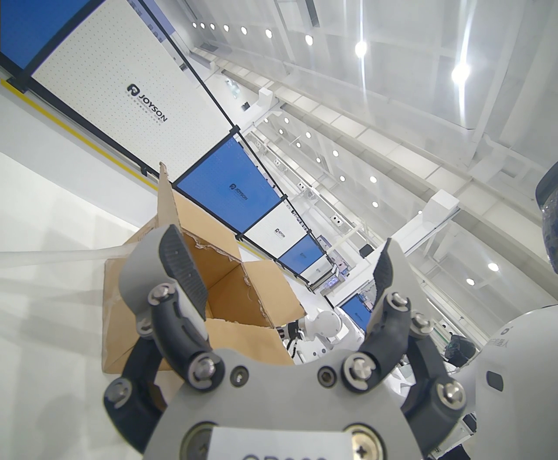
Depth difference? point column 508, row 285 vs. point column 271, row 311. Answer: 405 cm.
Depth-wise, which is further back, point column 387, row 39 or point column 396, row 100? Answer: Point column 396, row 100.
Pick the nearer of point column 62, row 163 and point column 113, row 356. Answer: Point column 113, row 356.
